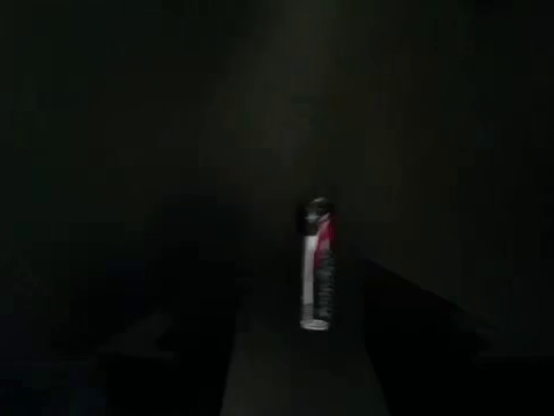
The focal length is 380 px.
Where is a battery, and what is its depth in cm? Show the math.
Pixel: (319, 266)
Edge pixels: (316, 330), (320, 198)
Size in pixels = √((320 − 316)² + (330 − 198)²) = 132 px
True size ≈ 4.7 cm
Distance from the camera = focal length × true size ÷ size in pixels = 380 × 4.7 ÷ 132 = 13.5 cm
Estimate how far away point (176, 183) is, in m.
0.130
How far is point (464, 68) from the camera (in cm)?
14.4
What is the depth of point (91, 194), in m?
0.125
